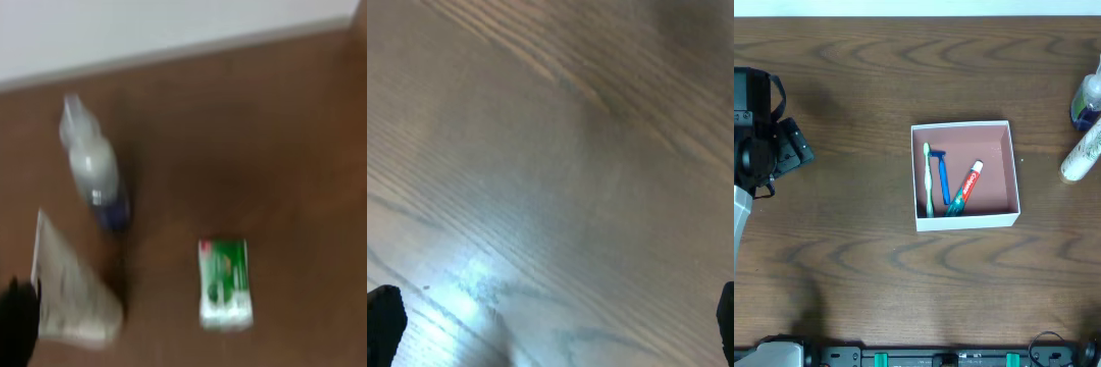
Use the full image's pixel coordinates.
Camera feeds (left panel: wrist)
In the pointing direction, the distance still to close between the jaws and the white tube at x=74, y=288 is 14 centimeters.
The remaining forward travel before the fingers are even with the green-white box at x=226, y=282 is 25 centimeters.
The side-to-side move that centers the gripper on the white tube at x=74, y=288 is 11 centimeters to the left.
